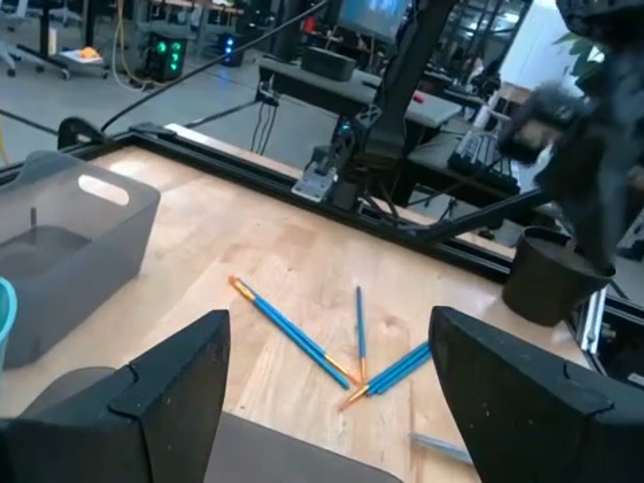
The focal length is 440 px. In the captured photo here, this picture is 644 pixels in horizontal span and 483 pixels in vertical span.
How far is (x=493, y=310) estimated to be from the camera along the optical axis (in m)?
0.594

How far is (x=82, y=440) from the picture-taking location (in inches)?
1.69

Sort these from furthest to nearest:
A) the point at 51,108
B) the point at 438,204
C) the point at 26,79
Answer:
the point at 26,79 > the point at 51,108 > the point at 438,204

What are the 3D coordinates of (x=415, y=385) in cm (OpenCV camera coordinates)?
(8.6, 13.4, 41.0)

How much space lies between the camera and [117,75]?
4.166 meters

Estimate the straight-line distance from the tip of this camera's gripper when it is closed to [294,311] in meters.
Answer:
0.345

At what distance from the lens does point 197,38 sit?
524.2cm

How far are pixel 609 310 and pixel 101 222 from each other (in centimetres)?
70.8

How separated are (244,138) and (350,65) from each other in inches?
94.78

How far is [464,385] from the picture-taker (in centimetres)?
9.1

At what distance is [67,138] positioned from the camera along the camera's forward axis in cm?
62.7

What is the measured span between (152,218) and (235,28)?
5.739 m

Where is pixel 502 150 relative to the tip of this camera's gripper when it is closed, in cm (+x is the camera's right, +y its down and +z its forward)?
(12.1, -8.2, 19.7)

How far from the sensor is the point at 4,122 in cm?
258.5

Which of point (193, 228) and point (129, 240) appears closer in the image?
point (129, 240)

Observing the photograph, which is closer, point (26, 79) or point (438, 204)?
point (438, 204)

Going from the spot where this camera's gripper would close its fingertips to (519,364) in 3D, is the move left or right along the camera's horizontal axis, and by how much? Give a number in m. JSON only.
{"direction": "right", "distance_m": 0.032}

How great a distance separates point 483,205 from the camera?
0.936 meters

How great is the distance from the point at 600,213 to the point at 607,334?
0.534 metres

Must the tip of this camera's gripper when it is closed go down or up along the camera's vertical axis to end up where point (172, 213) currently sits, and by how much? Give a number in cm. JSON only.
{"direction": "up", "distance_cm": 5.5}

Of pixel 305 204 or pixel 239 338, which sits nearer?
pixel 239 338

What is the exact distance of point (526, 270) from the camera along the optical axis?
23.08 inches

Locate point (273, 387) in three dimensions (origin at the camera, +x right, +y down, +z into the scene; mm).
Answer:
(-41, 119, 351)

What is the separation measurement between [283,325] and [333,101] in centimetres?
73.1

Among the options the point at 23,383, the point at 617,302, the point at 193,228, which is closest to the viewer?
the point at 23,383

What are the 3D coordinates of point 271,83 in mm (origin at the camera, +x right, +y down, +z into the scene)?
(-127, -391, 1072)

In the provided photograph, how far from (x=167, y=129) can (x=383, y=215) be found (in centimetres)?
40.4
